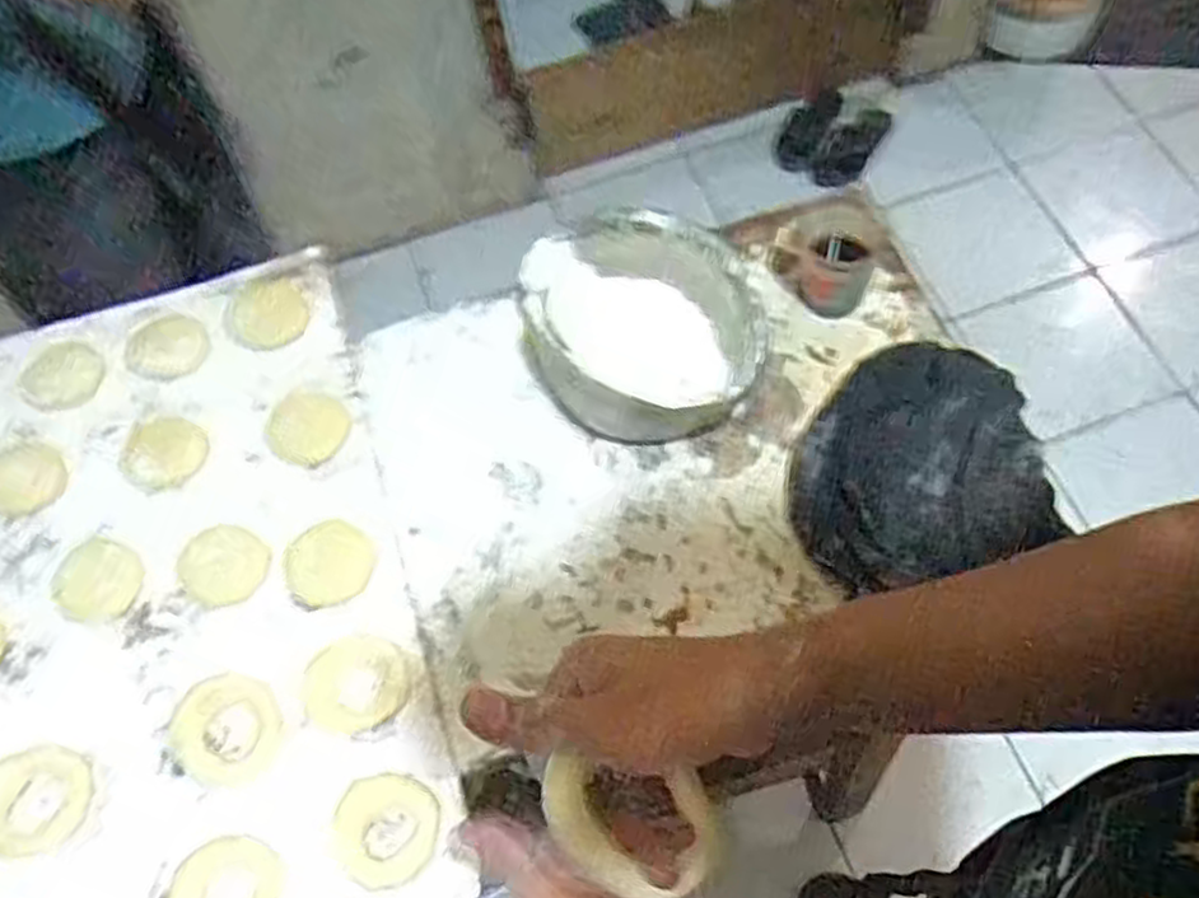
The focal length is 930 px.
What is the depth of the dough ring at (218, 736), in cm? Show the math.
Edge pixels: (168, 728), (282, 728)
True size ≈ 7.8 cm
Size in pixels = 282 − 168 = 114 px
Distance from the camera = focal length × true size ÷ size in pixels = 930 × 7.8 ÷ 114 = 63.6 cm
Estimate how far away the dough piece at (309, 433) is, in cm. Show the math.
Edge pixels: (265, 429), (350, 428)
True size ≈ 6.7 cm
Size in pixels = √((350 − 265)² + (429 − 428)²) = 85 px
Distance from the camera = focal length × true size ÷ size in pixels = 930 × 6.7 ÷ 85 = 73.3 cm
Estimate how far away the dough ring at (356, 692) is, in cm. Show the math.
Edge pixels: (303, 685), (412, 685)
True size ≈ 7.6 cm
Size in pixels = 412 − 303 = 109 px
Distance from the camera = focal length × true size ÷ size in pixels = 930 × 7.6 ÷ 109 = 64.8 cm
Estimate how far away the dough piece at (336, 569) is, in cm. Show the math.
Edge pixels: (283, 562), (377, 562)
True size ≈ 6.9 cm
Size in pixels = 377 − 283 = 94 px
Distance from the camera = focal length × true size ÷ size in pixels = 930 × 6.9 ÷ 94 = 68.3 cm
